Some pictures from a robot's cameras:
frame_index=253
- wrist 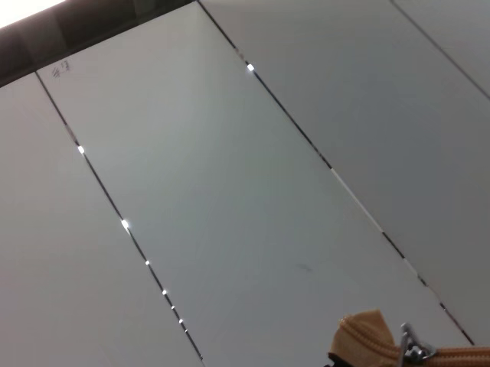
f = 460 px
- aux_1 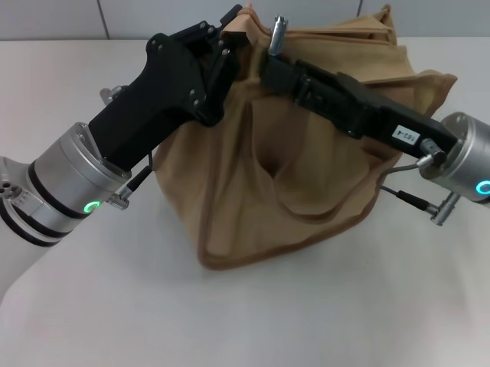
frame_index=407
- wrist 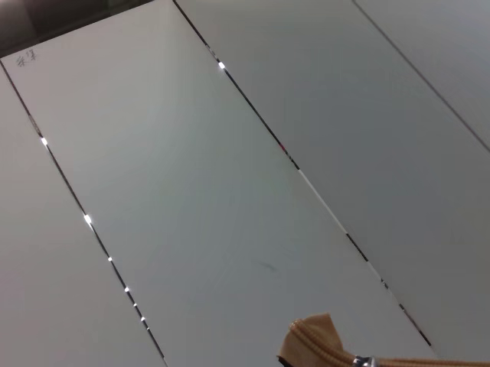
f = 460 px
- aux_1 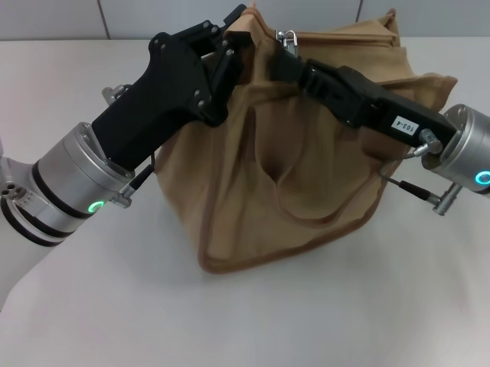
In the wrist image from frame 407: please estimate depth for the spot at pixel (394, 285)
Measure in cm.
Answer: roughly 82.1 centimeters
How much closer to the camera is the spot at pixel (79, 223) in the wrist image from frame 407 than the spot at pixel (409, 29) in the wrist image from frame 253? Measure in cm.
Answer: 13.8 centimeters
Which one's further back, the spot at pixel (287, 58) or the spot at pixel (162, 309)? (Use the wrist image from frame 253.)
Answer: the spot at pixel (287, 58)
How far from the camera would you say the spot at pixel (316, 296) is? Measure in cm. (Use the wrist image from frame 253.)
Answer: roughly 79.7 centimeters
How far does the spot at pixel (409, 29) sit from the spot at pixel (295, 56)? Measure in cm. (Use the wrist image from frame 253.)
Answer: roughly 24.2 centimeters
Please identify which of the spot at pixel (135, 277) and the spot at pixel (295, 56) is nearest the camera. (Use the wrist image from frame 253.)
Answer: the spot at pixel (135, 277)
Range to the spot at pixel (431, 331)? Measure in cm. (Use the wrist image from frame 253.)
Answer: roughly 77.9 centimeters
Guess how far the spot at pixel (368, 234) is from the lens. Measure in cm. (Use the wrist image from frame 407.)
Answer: roughly 84.2 centimeters
